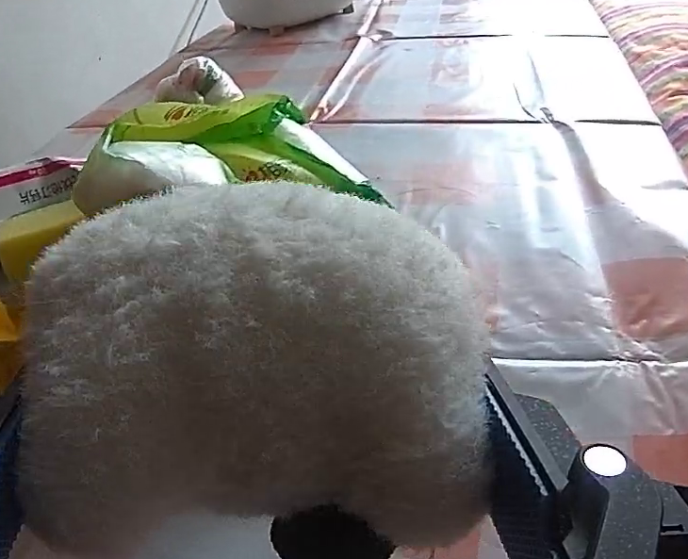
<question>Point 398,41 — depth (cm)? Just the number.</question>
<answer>63.1</answer>
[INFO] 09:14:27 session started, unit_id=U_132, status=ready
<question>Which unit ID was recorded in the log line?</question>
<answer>The recorded unit ID is U_132.</answer>
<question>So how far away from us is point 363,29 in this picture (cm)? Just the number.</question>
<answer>68.1</answer>
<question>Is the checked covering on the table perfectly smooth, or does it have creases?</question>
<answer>It has creases</answer>
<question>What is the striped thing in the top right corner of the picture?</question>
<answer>It is a piece of fabric with colorful, wavy stripes.</answer>
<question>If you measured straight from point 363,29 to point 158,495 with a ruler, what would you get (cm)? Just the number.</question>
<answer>69.3</answer>
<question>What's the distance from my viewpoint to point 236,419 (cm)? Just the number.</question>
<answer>8.6</answer>
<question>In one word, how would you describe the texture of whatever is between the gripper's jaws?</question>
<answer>Fluffy</answer>
